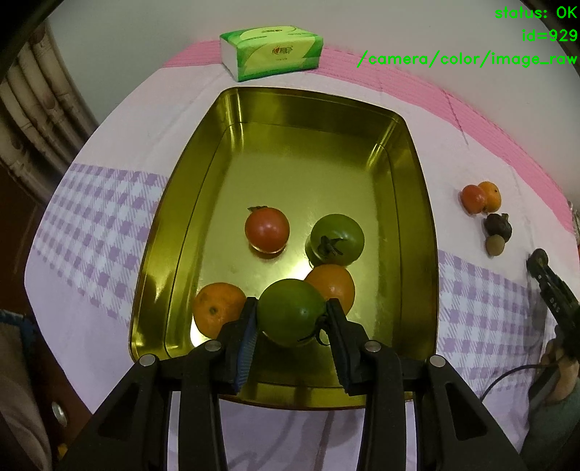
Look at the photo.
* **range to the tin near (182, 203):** 0.145 meters.
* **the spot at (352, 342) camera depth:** 0.079 meters.
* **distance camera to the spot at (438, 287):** 0.112 meters.
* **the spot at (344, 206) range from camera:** 0.181 meters.
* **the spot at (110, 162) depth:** 0.188 meters.
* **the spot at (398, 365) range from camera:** 0.062 meters.
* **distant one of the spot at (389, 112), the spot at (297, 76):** The spot at (297, 76).
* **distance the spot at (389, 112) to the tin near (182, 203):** 0.197 meters.
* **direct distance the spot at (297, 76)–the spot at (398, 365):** 0.349 meters.
